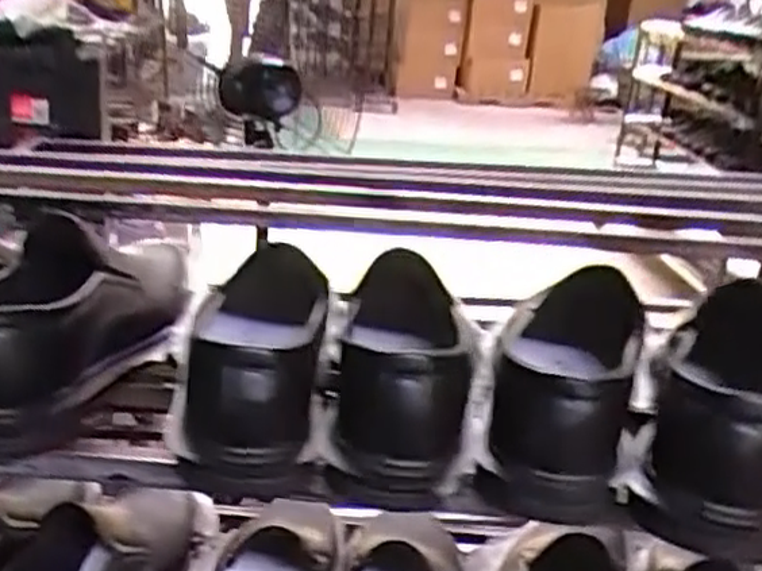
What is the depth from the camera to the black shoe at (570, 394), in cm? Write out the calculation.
Opposite edges: (592, 265), (536, 519)
Actual size across the view ≈ 17.2 cm
Apparent size = √((592 − 536)² + (519 − 265)²) = 260 px
Focal length ≈ 890 px
Distance = focal length × actual size ÷ apparent size = 890 × 17.2 ÷ 260 = 58.9 cm
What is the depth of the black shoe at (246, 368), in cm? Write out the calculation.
Opposite edges: (273, 242), (235, 495)
Actual size across the view ≈ 17.4 cm
Apparent size = √((273 − 235)² + (495 − 242)²) = 256 px
Distance = focal length × actual size ÷ apparent size = 890 × 17.4 ÷ 256 = 60.5 cm
